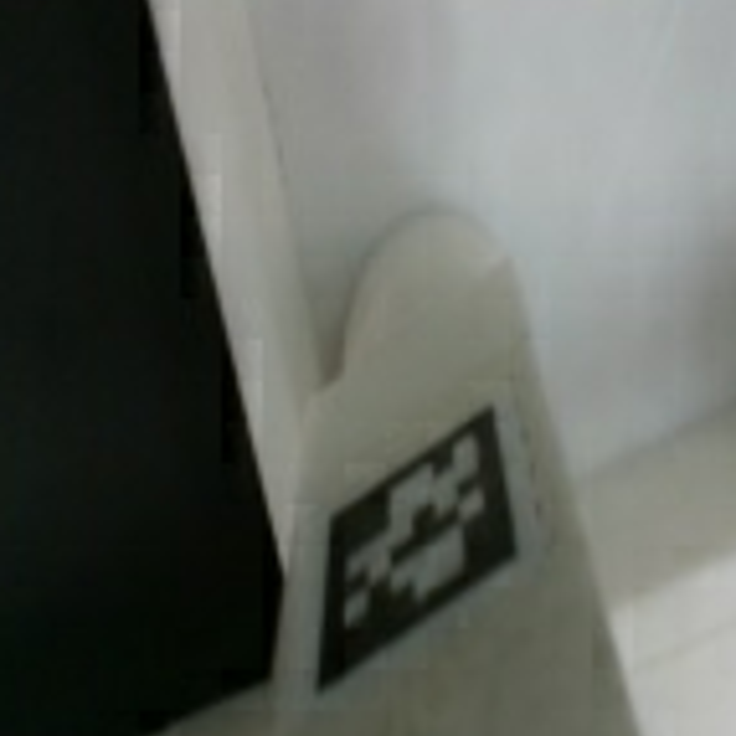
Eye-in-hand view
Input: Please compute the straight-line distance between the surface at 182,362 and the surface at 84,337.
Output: 0.016 metres
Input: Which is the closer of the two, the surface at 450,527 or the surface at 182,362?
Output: The surface at 450,527
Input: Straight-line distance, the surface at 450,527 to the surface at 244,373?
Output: 0.044 metres
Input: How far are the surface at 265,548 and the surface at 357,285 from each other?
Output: 0.035 metres
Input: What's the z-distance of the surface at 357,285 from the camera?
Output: 0.140 metres
